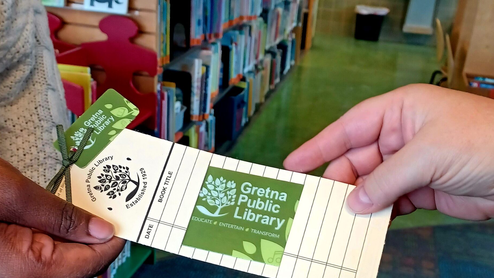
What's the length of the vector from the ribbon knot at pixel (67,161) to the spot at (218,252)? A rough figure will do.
~4 in

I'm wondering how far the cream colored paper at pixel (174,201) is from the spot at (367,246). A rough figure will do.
~4 in

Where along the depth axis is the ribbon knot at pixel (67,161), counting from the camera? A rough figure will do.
~14 in

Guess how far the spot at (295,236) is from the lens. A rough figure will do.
~14 in

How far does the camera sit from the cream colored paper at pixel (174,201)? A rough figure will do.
~14 in

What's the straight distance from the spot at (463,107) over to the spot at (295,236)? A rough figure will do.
~4 in

